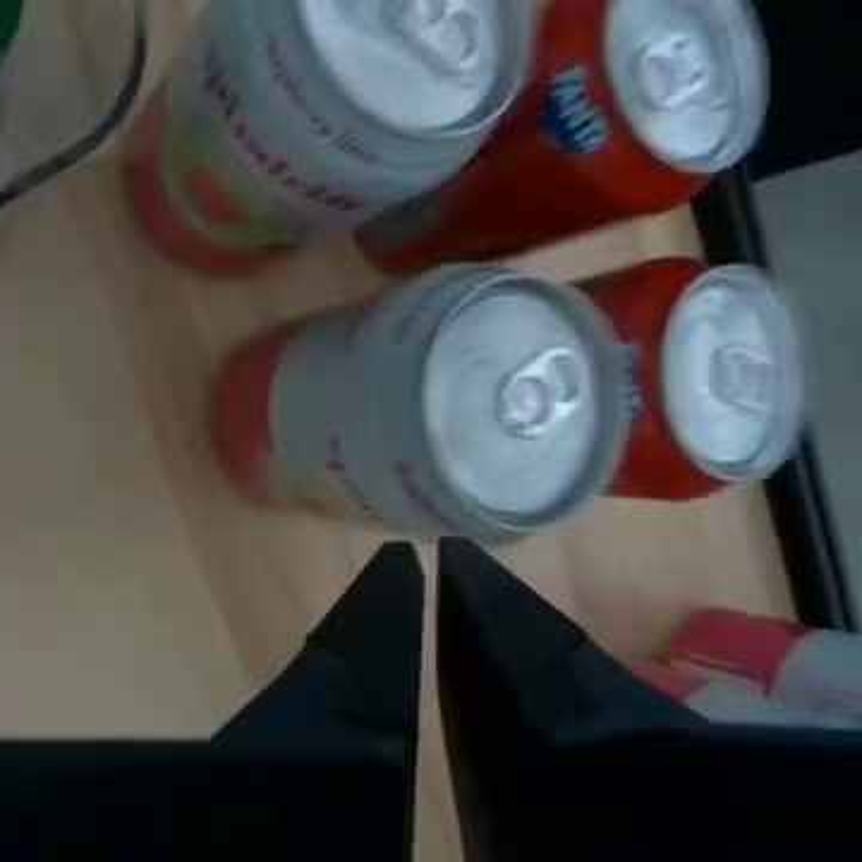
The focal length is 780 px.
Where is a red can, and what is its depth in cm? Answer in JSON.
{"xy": [705, 322], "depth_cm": 19.3}
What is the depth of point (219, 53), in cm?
17.2
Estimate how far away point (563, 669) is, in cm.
6.7
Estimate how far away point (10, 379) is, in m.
0.235
